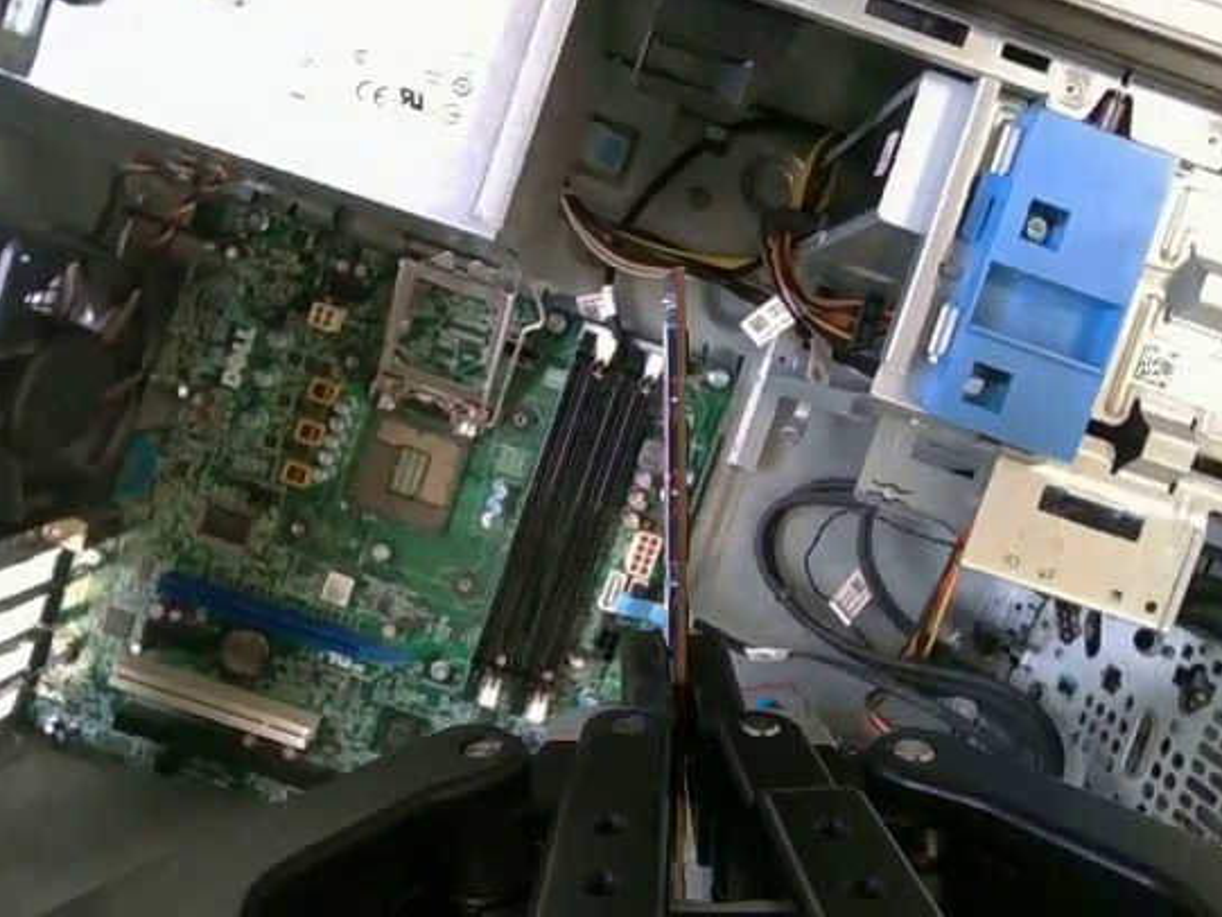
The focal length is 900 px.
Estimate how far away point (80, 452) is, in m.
0.301
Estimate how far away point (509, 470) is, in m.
0.381
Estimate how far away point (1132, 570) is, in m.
0.237
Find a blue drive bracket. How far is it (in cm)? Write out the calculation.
Location: (1055, 283)
Endpoints: (984, 432), (1095, 129)
Size in the image = sqrt((1095 - 984)**2 + (432 - 129)**2) = 323 px
Real size ~ 8.1 cm
Depth = focal length * real size / size in the image = 900 * 8.1 / 323 = 22.6 cm
